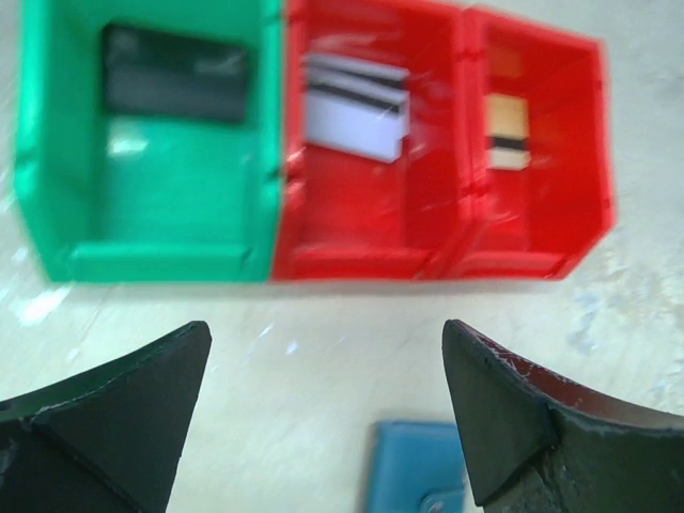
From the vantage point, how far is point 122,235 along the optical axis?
263mm

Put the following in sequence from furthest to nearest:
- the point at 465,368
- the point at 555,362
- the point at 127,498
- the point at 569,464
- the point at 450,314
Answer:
1. the point at 555,362
2. the point at 450,314
3. the point at 465,368
4. the point at 127,498
5. the point at 569,464

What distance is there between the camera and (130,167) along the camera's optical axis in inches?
10.51

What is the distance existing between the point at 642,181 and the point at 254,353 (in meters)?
0.420

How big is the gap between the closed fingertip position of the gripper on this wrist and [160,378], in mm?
58

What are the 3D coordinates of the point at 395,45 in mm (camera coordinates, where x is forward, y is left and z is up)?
(300, -35, 156)

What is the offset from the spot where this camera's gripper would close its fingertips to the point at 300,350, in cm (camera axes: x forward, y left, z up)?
(14.8, 2.5, -3.9)

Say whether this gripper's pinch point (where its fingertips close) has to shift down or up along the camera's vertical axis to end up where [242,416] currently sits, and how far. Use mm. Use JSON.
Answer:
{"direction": "down", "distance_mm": 81}

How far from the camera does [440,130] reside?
0.285 meters

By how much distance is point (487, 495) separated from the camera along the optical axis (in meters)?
0.101

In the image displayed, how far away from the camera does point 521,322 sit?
0.361 meters

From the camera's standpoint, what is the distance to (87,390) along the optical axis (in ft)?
0.270

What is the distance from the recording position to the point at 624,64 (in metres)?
0.427

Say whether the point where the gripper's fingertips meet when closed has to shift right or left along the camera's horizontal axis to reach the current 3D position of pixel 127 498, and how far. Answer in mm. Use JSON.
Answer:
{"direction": "left", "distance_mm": 40}

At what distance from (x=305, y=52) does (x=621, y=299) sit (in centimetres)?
36.8

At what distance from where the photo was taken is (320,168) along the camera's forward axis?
0.307 metres

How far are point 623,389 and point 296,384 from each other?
320mm

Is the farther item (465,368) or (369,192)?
(369,192)

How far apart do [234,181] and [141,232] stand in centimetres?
6.9

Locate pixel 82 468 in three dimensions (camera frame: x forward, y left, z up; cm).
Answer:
(7.4, 4.8, -3.8)

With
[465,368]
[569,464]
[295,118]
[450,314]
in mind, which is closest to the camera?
[569,464]

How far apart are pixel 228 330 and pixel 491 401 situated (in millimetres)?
215

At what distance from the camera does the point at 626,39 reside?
43.1 centimetres

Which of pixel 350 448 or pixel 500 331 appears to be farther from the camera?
pixel 500 331

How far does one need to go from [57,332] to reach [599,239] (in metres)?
0.374

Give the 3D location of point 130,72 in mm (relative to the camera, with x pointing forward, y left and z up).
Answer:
(261, 137, 119)
